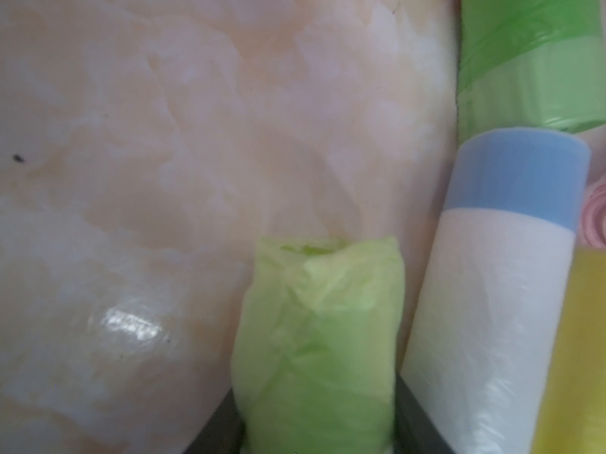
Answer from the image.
[request] camera to the white roll at (495, 315) distance pls
[reply] About 7.6 cm.
[request] Need depth of the spot at (223, 212) from the camera.
[reply] Estimated at 9.4 cm.
[request] Estimate how far from the lens the spot at (74, 131) is.
[reply] I'd say 8.5 cm.
[request] Depth-wise, the spot at (565, 184) or the spot at (482, 64): which comes first?
[reply] The spot at (565, 184) is closer to the camera.
[request] how far away is the spot at (481, 31) from the camera in this shot
[reply] Depth: 10.0 cm.
[request] How much is the distance from the spot at (251, 27) to the white roll at (495, 315)?
[reply] 12.6 cm
[request] how far away is the spot at (74, 131) from the spot at (223, 212)
[reply] My estimate is 5.0 cm.
